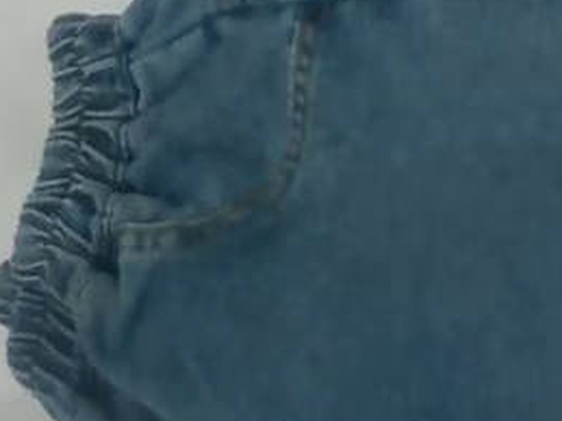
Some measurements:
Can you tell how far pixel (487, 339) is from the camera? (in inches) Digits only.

13.8

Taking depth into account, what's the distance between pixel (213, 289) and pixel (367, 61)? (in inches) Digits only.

3.7

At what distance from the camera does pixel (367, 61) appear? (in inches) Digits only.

15.4

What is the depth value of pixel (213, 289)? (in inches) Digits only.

17.1

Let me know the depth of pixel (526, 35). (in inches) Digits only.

13.7

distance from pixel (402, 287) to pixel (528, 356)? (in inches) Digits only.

1.9

